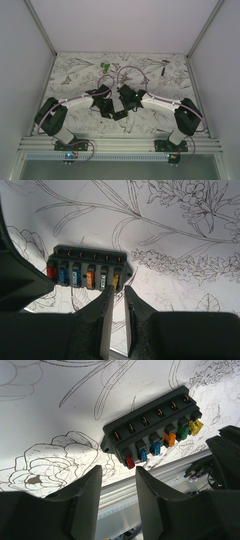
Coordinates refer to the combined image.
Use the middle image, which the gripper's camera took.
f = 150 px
what sideways move puts the gripper in line with the fuse box seen at column 90, row 268? [cm] Leave out the unit. Count right as positive.
-3.0
gripper pushed 1 centimetre where it points... still short of the fuse box seen at column 90, row 268? (yes/no)
yes
